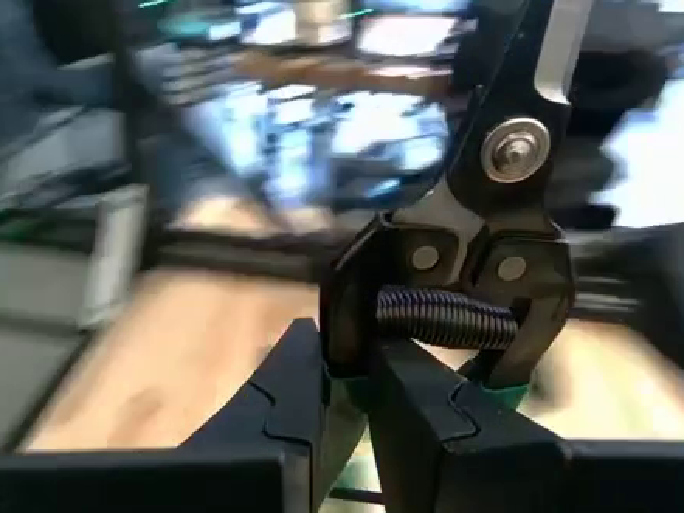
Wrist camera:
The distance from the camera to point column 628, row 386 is 51.3 cm.
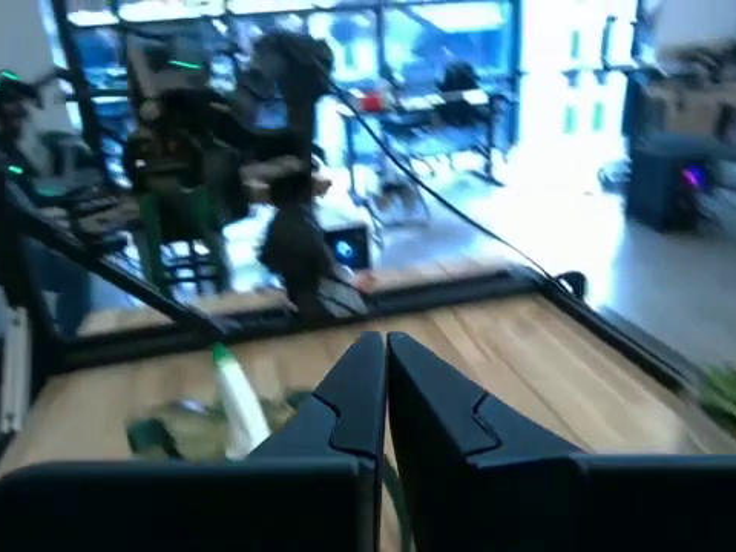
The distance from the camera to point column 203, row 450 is 34.8 cm.
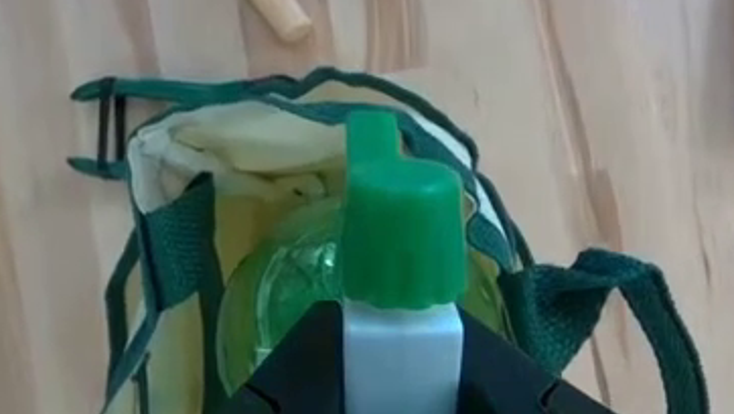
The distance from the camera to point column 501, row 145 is 30.6 cm.
